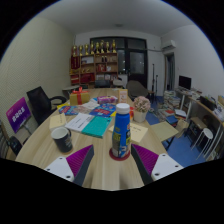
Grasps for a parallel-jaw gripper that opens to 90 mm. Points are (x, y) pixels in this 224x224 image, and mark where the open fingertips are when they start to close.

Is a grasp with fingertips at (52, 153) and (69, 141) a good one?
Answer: No

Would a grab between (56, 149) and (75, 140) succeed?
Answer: No

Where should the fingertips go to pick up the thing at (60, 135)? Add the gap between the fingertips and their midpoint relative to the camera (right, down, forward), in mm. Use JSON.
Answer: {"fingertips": [[52, 141], [70, 134]], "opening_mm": 90, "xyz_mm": [-218, 113, 314]}

